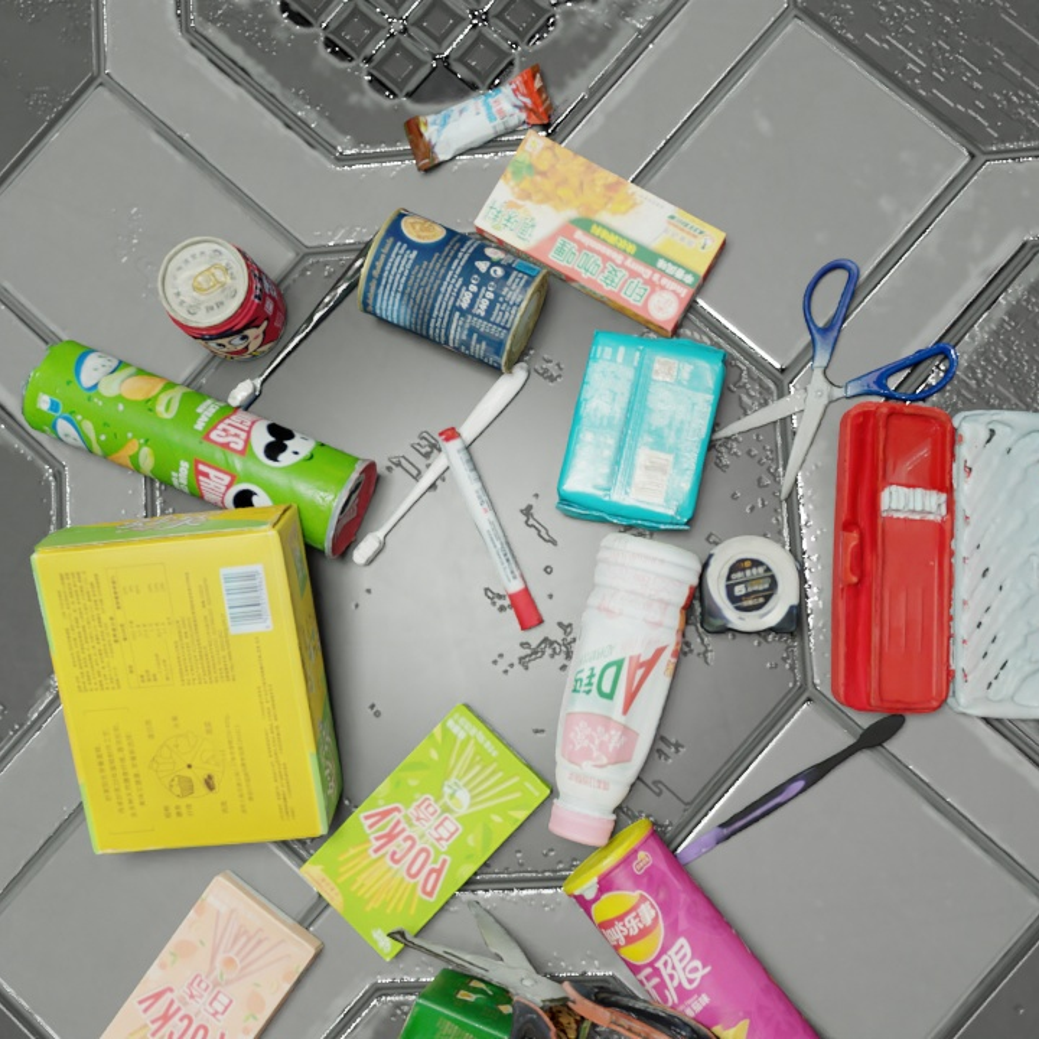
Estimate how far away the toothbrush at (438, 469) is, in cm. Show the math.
Edges: (527, 363), (357, 563)
Real size across the line of sight ≈ 18.0 cm
Apparent size = sqrt((527 - 357)^2 + (563 - 363)^2) = 262 px
Focal length ≈ 1320 px
Depth = focal length * real size / apparent size = 1320 * 18.0 / 262 = 90.7 cm
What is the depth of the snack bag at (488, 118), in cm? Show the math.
Edges: (409, 143), (547, 91)
Real size across the line of sight ≈ 10.3 cm
Apparent size = sqrt((547 - 409)^2 + (143 - 91)^2) = 147 px
Depth = focal length * real size / apparent size = 1320 * 10.3 / 147 = 92.5 cm
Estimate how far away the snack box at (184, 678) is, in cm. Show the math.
Edges: (165, 515), (216, 847)
Real size across the line of sight ≈ 21.6 cm
Apparent size = sqrt((216 - 165)^2 + (847 - 515)^2) = 336 px
Depth = focal length * real size / apparent size = 1320 * 21.6 / 336 = 84.9 cm
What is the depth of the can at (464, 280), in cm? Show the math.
Edges: (365, 251), (536, 324)
Real size across the line of sight ≈ 12.4 cm
Apparent size = sqrt((536 - 365)^2 + (324 - 251)^2) = 186 px
Depth = focal length * real size / apparent size = 1320 * 12.4 / 186 = 88.0 cm
